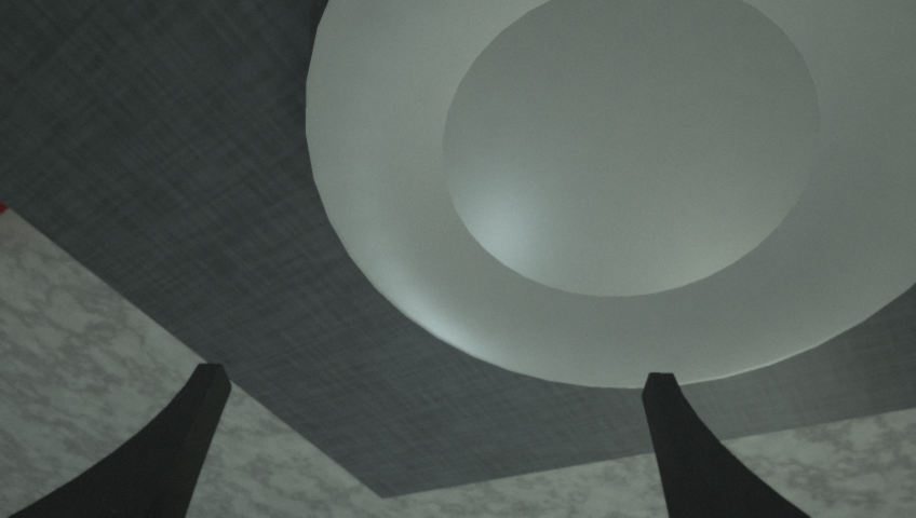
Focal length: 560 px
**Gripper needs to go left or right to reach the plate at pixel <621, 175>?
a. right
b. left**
a

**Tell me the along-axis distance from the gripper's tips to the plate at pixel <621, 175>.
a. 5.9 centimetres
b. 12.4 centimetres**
b

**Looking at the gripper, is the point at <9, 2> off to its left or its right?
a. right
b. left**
b

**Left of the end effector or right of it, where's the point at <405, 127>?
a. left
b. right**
a

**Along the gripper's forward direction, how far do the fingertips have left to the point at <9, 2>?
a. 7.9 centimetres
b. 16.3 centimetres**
b

